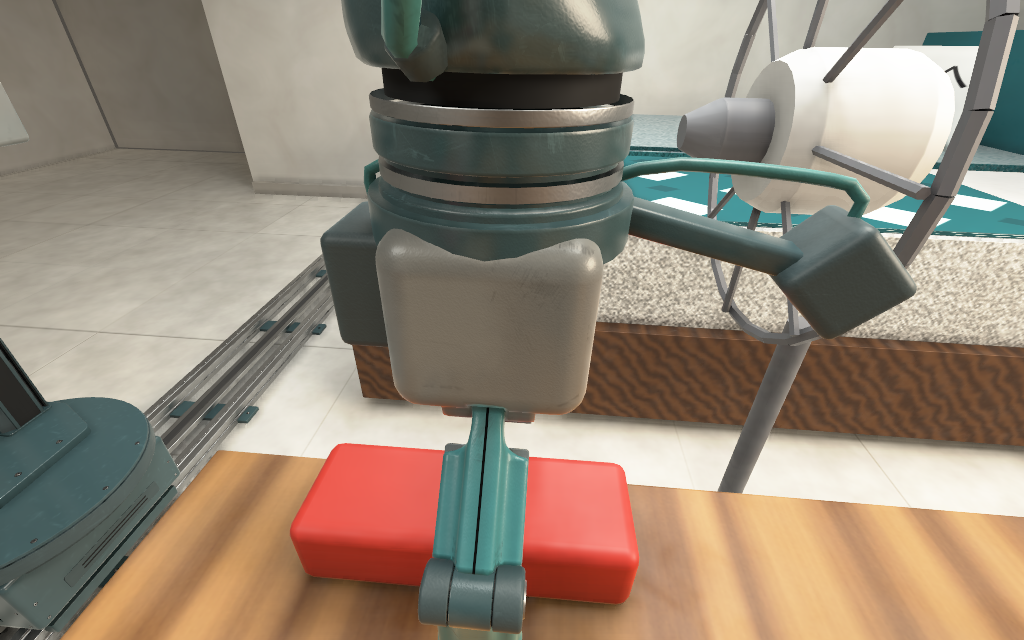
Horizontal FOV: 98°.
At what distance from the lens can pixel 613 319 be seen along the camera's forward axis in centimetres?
112.0

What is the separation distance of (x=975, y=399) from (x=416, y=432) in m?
1.43

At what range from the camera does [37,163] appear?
3587mm

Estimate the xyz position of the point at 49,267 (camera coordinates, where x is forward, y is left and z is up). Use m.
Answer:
(2.051, 2.139, 0.243)

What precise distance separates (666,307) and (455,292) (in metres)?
1.07

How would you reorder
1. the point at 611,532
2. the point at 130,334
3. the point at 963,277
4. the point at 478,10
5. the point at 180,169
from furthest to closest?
1. the point at 180,169
2. the point at 130,334
3. the point at 963,277
4. the point at 611,532
5. the point at 478,10

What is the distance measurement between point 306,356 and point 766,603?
5.090ft

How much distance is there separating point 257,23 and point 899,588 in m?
3.43

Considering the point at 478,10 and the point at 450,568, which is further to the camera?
the point at 450,568

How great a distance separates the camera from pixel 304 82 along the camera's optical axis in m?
2.72

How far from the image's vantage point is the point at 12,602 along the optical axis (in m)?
0.69

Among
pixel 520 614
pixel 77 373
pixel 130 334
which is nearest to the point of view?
pixel 520 614

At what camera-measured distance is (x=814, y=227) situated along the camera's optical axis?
0.12 m

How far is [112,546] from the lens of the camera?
2.777 ft

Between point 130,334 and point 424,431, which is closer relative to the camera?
point 424,431

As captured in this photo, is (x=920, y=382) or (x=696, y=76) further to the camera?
(x=696, y=76)

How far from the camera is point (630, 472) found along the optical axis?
112.5 cm

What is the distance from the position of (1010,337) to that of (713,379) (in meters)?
0.68

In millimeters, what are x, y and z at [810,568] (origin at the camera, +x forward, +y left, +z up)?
(200, -134, -112)

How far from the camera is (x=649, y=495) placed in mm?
231

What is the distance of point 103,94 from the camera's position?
13.203 ft

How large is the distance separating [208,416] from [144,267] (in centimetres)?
129.7

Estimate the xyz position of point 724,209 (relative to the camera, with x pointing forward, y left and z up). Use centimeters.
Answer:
(105.3, -50.5, 26.2)
